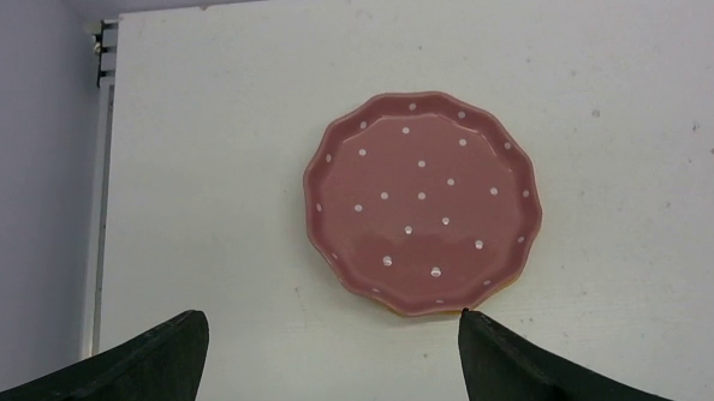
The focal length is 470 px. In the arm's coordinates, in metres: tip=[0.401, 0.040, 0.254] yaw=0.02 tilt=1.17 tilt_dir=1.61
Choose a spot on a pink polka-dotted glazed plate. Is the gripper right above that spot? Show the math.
Pink polka-dotted glazed plate: at (424, 209)
Spot straight below the gripper: (358, 372)
Error right in the image ≈ 0.059 m
Error up in the image ≈ 0.131 m
Image right, in the arm's axes = (cos(yaw), sin(yaw)) = (cos(0.02), sin(0.02)) = (1.000, 0.020)
Image up, in the arm's axes = (-sin(yaw), cos(yaw)) = (-0.020, 1.000)
Move = error right * image right + error up * image up = 0.059 * (1.000, 0.020) + 0.131 * (-0.020, 1.000) = (0.056, 0.132) m
Target = tip + move = (0.401, 0.040) + (0.056, 0.132) = (0.457, 0.172) m
Distance to move = sqrt(0.056^2 + 0.132^2) = 0.143 m
Lined up (within 0.02 m)? 0.143 >= 0.02, so no
